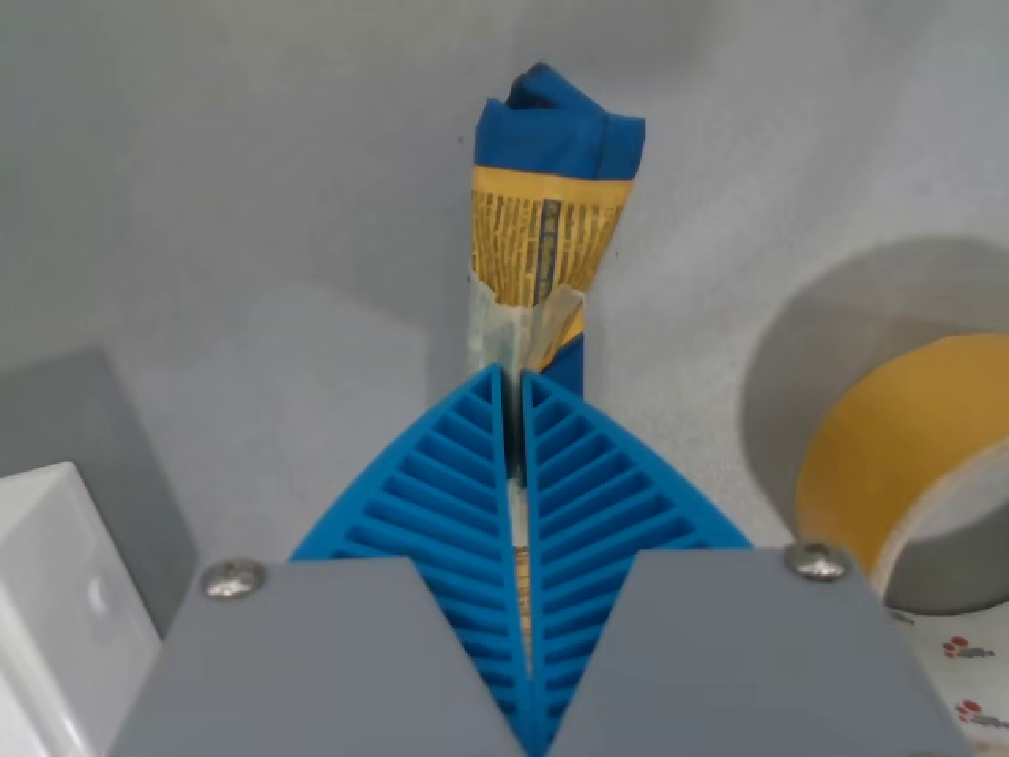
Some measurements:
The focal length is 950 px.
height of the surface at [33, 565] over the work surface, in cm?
3.0 centimetres

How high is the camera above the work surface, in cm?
21.9 centimetres

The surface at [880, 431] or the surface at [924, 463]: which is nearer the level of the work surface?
The surface at [880, 431]

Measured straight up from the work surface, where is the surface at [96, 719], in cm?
3.7 centimetres

